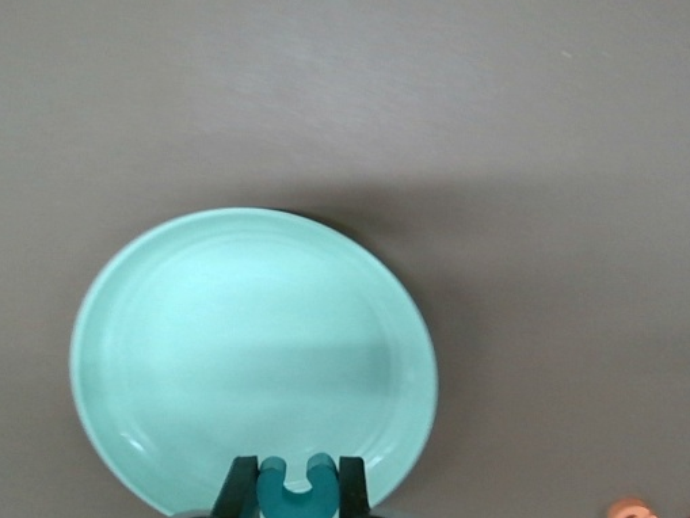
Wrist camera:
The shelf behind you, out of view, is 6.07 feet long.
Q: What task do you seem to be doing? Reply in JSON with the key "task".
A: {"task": "moving a held teal piece to or from a plate"}
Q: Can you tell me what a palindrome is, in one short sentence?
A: A palindrome is a word or phrase that reads the same forwards and backwards, like 'level'.
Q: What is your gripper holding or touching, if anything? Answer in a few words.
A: A teal U-shaped piece.
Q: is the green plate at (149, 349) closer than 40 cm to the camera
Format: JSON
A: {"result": true}
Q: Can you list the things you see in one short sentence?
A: I see a mint-green plate, a teal U-shaped piece between black gripper fingers, and part of a small orange object on a grey-brown surface.
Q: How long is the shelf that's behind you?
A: The shelf is 6.07 feet long.
